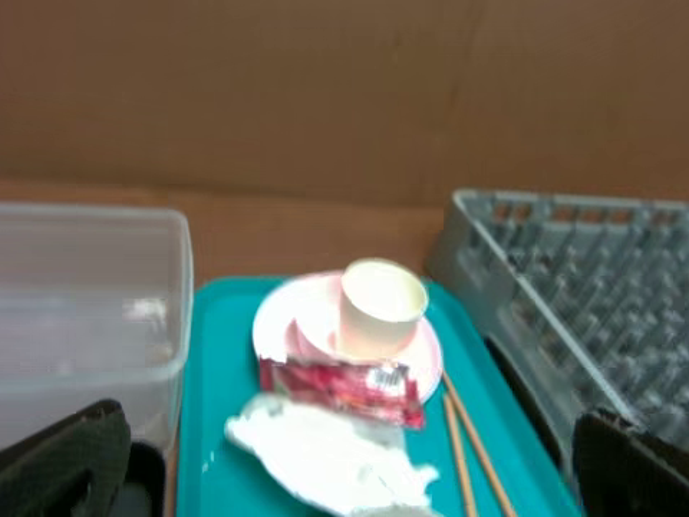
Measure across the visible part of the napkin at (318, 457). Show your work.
Physical size ≈ 15.3 cm
Edges: (226, 432), (428, 488)
Apparent size = sqrt((428 - 226)^2 + (488 - 432)^2) = 210 px
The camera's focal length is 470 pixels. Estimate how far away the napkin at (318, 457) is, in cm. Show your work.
Depth = focal length * physical size / apparent size = 470 * 15.3 / 210 = 34.2 cm
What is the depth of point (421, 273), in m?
0.607
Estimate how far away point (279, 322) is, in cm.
46.8
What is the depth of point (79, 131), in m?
0.556
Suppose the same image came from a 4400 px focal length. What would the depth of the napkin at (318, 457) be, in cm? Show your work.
Depth = focal length * physical size / apparent size = 4400 * 15.3 / 210 = 320.6 cm
